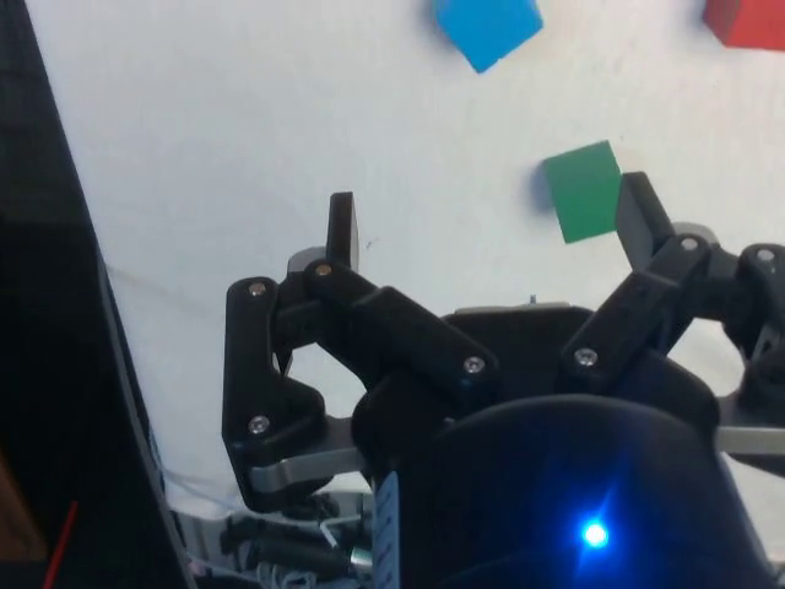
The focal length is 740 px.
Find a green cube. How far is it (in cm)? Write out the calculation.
Pixel: (584, 177)
Edges: (576, 150), (599, 234)
Span in the image = √((599 - 576)² + (234 - 150)²) = 87 px
Actual span ≈ 6.7 cm
Depth = focal length × actual span / span in the image = 740 × 6.7 / 87 = 57.0 cm
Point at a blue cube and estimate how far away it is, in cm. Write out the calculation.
Pixel: (486, 30)
Edges: (448, 36), (532, 36)
Span in the image = 532 - 448 = 84 px
Actual span ≈ 5.2 cm
Depth = focal length × actual span / span in the image = 740 × 5.2 / 84 = 45.8 cm
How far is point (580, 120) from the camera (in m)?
0.556
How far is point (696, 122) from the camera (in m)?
0.556
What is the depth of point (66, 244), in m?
1.593
